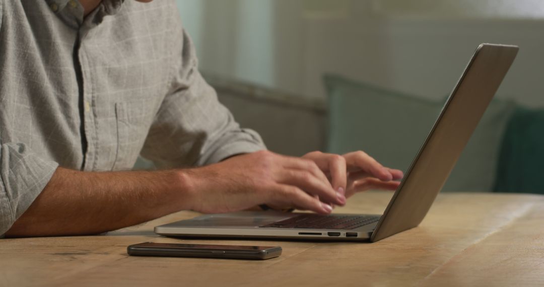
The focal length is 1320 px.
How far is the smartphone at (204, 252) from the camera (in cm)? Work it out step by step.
Edge pixels: (126, 248), (281, 254)
Real size across the line of sight ≈ 15.9 cm
Size in pixels = √((281 - 126)² + (254 - 248)²) = 155 px
Distance = focal length · real size / size in pixels = 1320 · 15.9 / 155 = 135.4 cm
